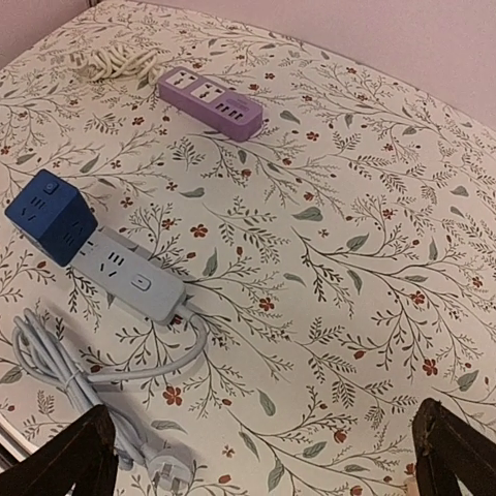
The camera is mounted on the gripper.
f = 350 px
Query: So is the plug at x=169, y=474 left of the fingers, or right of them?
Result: left
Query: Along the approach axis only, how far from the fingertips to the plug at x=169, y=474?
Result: approximately 3.0 inches
